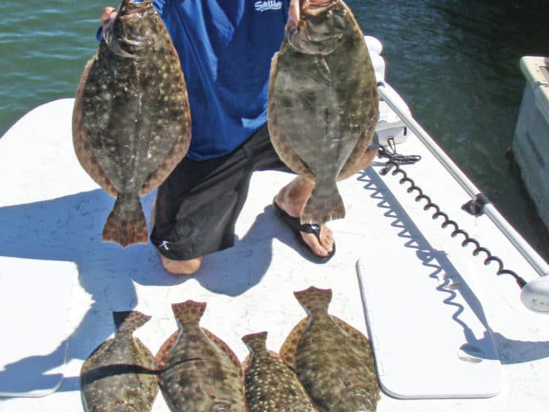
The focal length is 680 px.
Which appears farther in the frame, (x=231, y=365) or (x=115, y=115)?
(x=231, y=365)

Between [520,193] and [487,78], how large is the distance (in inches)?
104

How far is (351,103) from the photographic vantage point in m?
3.31

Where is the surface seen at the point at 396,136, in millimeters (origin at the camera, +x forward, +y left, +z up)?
(5507, -971, 554)

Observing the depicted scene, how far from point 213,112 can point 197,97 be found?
137 mm

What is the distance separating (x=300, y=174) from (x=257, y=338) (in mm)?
1030

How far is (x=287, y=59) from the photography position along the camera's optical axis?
3.15 metres

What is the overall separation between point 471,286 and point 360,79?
178 centimetres

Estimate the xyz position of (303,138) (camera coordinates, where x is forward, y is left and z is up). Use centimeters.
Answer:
(344, -14, 34)

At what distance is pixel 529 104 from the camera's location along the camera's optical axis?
7.43 m

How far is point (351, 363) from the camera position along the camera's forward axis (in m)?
3.81

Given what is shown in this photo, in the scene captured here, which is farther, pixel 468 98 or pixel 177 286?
pixel 468 98

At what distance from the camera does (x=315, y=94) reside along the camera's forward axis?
3.26m

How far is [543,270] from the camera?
13.2 ft

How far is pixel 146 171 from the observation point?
3.38 m

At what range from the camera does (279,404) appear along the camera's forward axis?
357 centimetres

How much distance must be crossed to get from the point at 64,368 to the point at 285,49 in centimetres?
208

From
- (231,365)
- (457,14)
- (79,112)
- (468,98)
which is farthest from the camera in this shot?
(457,14)

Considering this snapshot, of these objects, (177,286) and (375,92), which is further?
(177,286)

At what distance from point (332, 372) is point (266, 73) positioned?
5.76 ft

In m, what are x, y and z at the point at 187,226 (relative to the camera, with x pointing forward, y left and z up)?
(4.26, 0.55, -0.13)

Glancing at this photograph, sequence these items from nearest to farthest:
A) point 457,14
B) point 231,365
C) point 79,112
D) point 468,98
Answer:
1. point 79,112
2. point 231,365
3. point 468,98
4. point 457,14

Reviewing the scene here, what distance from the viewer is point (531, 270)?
14.9 ft
